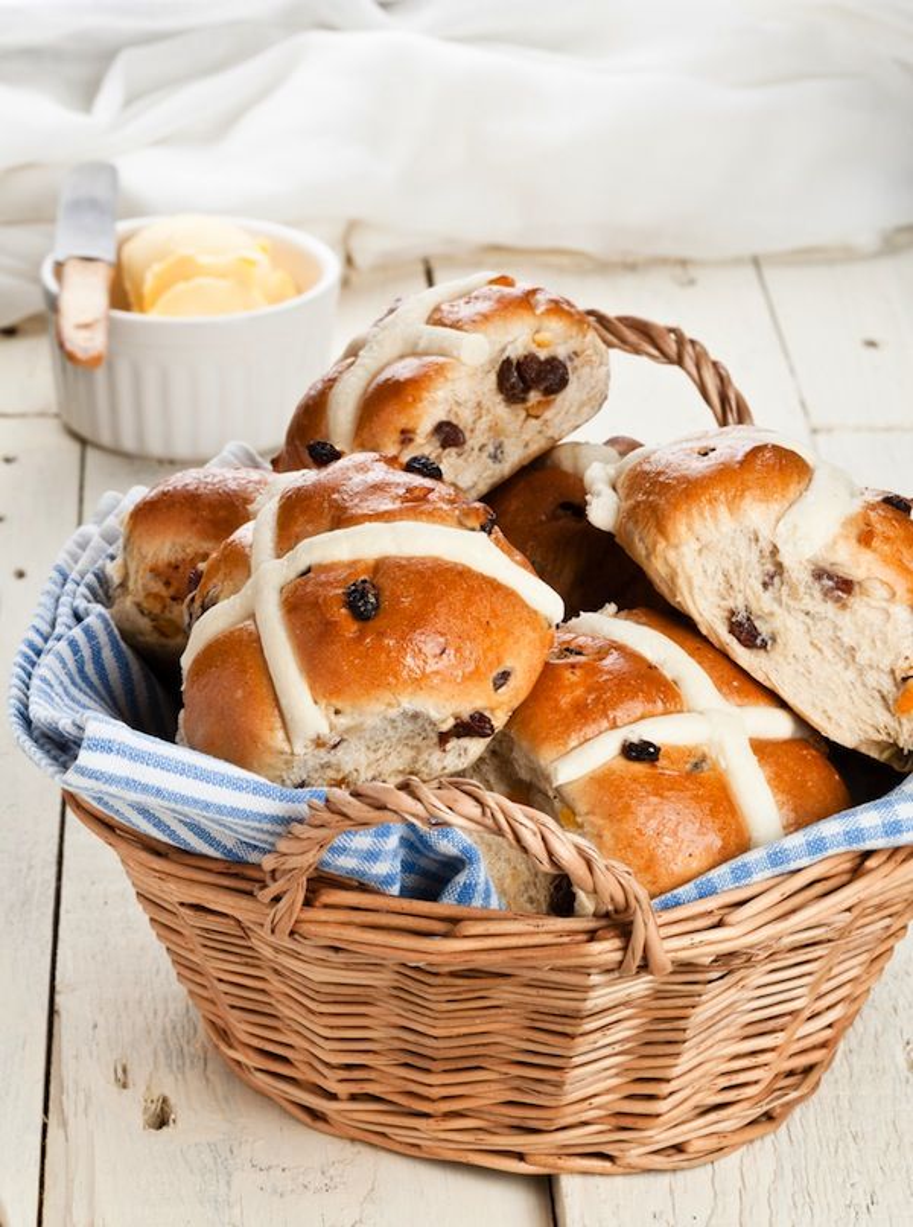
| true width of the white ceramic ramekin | 98 mm. |
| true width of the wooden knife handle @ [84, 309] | 16 mm. |
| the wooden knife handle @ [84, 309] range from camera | 874 mm. |
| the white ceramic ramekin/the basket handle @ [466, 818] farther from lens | The white ceramic ramekin. |
